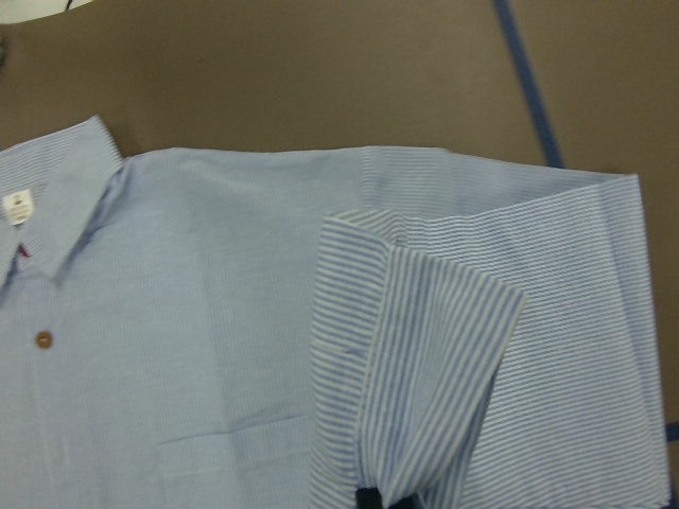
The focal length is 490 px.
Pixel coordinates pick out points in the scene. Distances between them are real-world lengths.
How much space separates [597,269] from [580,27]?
15.8 cm

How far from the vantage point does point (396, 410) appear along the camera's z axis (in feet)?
0.466

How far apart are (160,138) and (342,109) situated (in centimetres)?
13.7

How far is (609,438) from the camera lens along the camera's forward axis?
28.7 centimetres

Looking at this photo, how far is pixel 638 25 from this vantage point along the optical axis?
0.312 m

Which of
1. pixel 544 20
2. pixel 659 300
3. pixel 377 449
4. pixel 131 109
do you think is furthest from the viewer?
pixel 131 109

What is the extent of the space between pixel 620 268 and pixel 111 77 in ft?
1.253

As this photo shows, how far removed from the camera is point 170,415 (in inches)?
13.24

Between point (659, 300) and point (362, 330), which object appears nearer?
point (362, 330)

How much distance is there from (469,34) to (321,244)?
0.240m

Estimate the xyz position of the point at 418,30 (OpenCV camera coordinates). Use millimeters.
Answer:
(53, -153, 337)

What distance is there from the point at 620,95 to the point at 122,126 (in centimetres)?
34.6

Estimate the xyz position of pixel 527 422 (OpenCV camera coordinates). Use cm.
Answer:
(11.3, 10.2, 29.6)

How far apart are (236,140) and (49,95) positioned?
6.36 inches

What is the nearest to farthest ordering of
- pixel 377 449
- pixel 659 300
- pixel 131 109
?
pixel 377 449 < pixel 659 300 < pixel 131 109

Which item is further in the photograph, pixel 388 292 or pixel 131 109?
pixel 131 109

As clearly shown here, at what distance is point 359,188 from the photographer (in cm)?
33.0

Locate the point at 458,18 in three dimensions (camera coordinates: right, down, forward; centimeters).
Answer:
(8.0, -15.9, 33.3)

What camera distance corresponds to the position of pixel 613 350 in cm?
29.4

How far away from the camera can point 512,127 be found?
0.319 metres

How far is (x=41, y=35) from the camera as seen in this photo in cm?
38.9

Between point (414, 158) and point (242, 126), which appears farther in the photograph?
point (242, 126)

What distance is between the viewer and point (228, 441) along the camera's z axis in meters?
0.326
